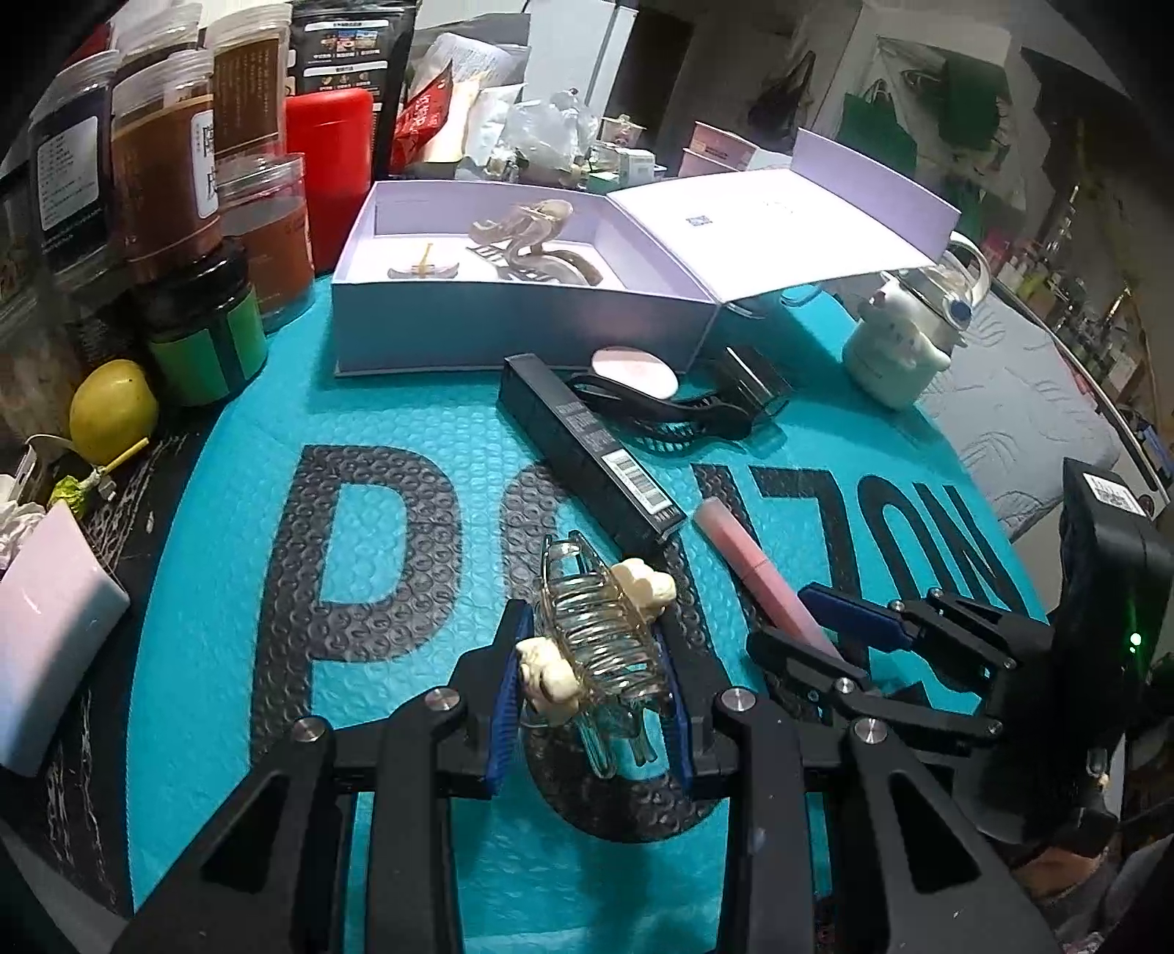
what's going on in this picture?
a black gripper is holding a clear hair claw clip with cream flower-like ends over a teal mat, with an open lilac box, jars and other odds and ends around it.

Set the gripper width for the black carton at (588, 448): how wide is it? Give it in cm. Answer in JSON.
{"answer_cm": 3.2}

Using depth, how far is the object at (903, 346) from the open lilac box at (514, 323)? Give it in cm. Answer in JSON.
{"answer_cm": 33.0}

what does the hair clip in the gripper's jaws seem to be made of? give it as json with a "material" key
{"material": "plastic"}

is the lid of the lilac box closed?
no, it's open

